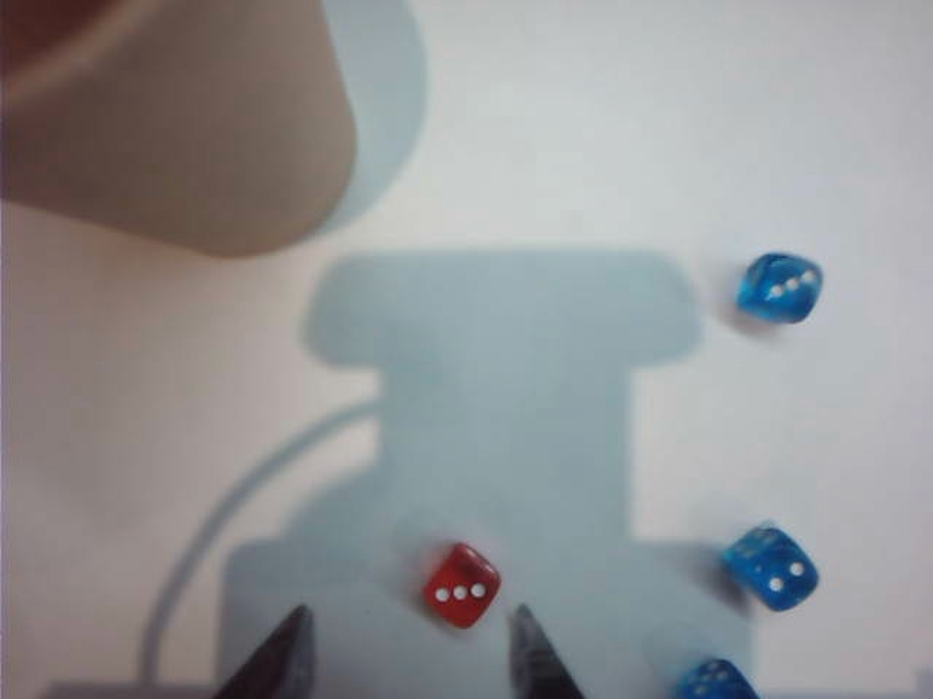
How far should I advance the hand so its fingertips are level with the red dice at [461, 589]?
about 2.6 centimeters
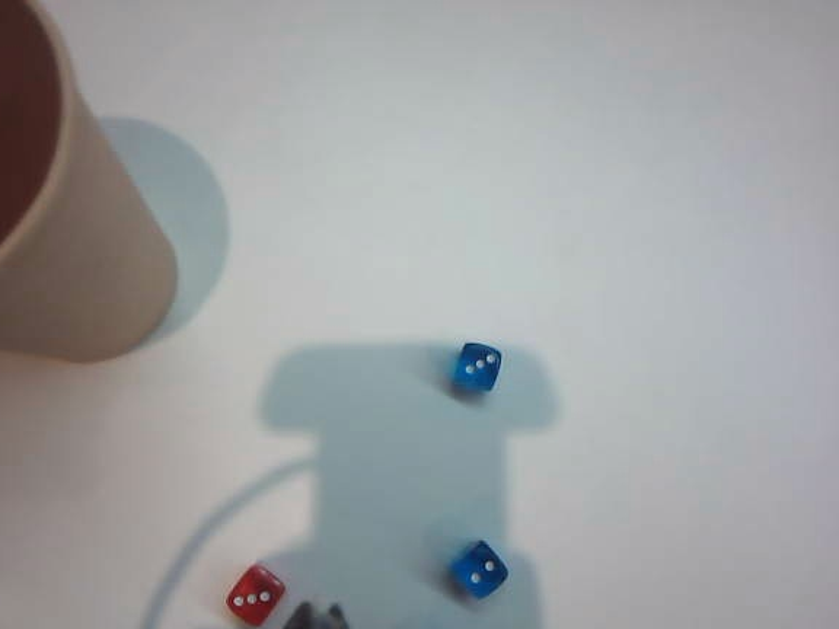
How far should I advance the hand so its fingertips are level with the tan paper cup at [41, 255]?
about 5.1 centimeters
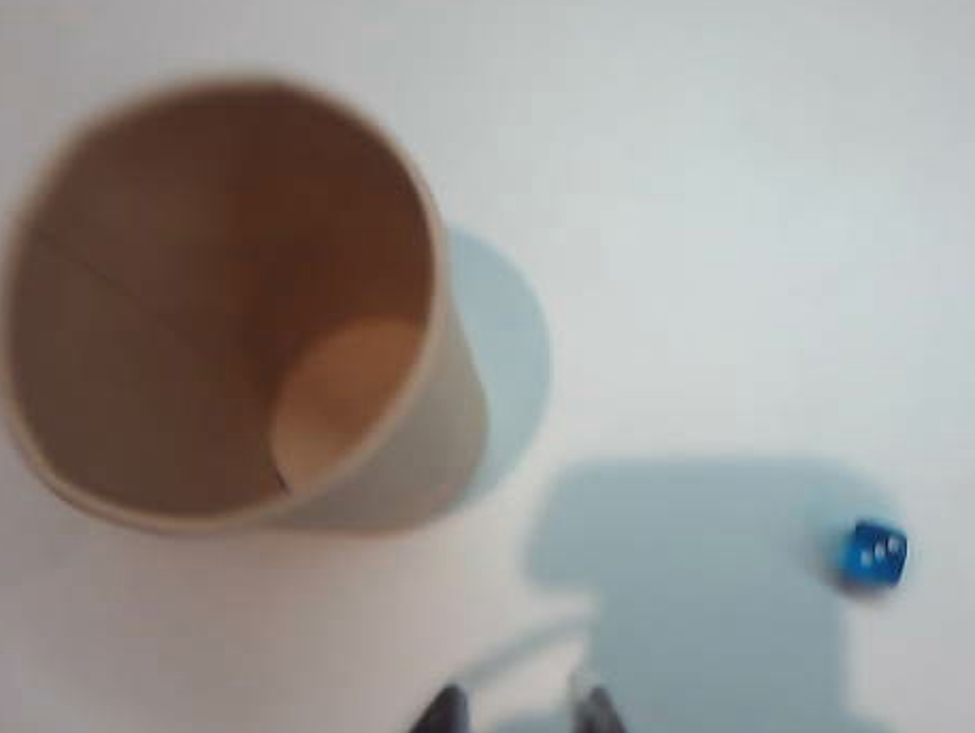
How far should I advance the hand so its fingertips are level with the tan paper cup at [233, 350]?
about 12.2 centimeters
